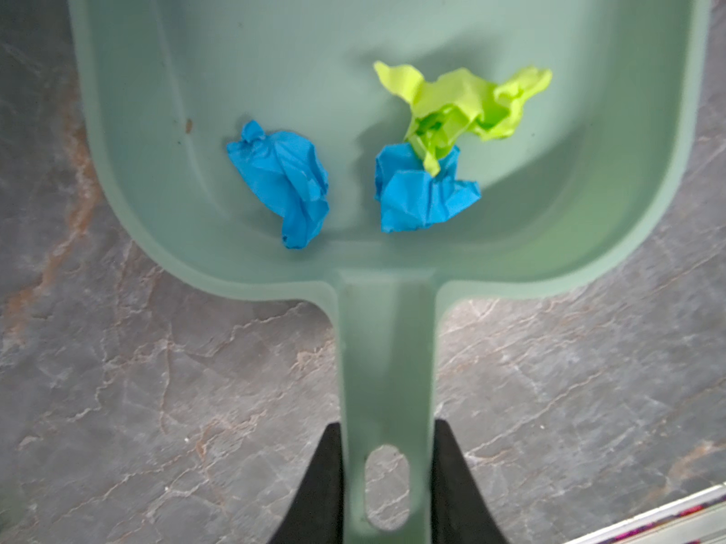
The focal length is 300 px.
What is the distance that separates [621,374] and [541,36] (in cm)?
13.1

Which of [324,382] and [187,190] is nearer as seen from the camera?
[187,190]

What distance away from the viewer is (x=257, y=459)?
15.1 cm

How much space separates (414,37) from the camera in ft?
0.295

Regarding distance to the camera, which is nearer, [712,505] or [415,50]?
[415,50]

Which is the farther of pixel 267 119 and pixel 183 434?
pixel 183 434

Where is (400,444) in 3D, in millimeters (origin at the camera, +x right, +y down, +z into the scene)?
(10, 43, 82)

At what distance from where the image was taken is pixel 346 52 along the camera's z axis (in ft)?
0.302

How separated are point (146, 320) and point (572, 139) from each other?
0.537 feet

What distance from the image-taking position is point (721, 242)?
0.108 meters

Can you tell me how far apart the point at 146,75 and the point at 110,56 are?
0.034 feet

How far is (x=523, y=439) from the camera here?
144 mm

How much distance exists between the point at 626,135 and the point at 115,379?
19.9cm

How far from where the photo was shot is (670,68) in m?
0.068

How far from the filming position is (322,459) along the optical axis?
74 mm

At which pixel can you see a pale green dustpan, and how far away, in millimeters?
(269,70), 95 millimeters

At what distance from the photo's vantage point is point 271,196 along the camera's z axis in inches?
3.88

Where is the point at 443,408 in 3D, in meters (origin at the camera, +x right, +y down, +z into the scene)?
(0.037, 0.058, 0.138)
